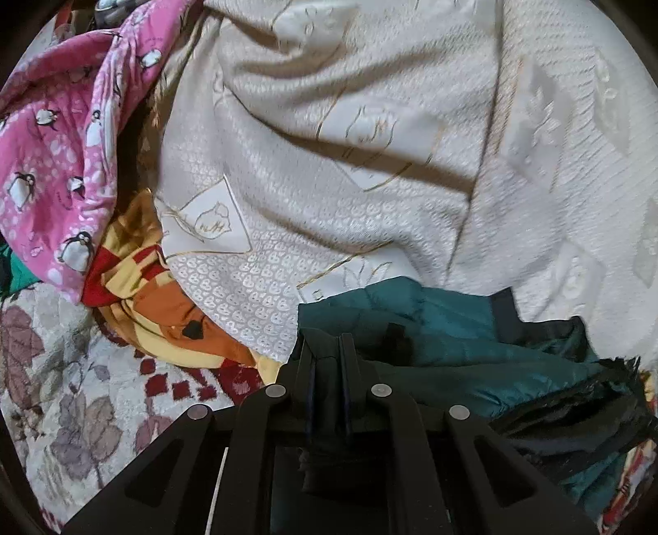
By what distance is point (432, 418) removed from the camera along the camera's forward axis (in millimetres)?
67

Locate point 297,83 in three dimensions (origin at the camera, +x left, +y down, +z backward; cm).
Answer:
(3.2, -19.5, -20.1)

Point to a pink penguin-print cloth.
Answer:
[62,165]

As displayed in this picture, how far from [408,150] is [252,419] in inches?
9.76

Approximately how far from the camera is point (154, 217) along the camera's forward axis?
0.916ft

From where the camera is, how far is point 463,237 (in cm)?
22.4

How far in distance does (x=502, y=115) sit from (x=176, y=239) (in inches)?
14.66

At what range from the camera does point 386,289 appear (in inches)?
8.52

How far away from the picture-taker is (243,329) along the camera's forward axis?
22.4cm

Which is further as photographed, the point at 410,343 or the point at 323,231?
the point at 323,231

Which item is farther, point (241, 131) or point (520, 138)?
point (241, 131)

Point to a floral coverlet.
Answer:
(62, 391)

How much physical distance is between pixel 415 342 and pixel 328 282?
0.384 feet

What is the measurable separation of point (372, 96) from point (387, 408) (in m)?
0.266

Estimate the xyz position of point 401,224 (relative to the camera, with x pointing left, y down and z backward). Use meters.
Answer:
(-0.067, -0.049, -0.225)

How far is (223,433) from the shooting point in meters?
0.063

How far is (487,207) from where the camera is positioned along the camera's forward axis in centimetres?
20.3

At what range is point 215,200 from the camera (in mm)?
294
